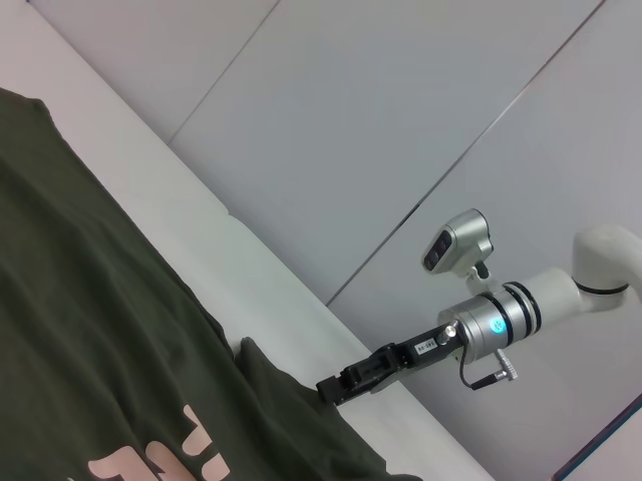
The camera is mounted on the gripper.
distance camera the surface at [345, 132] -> roughly 92.4 centimetres
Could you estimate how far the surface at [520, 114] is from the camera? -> roughly 84.8 centimetres
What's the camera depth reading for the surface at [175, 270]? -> roughly 61.1 centimetres
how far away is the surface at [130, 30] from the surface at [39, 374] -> roughly 83.4 centimetres
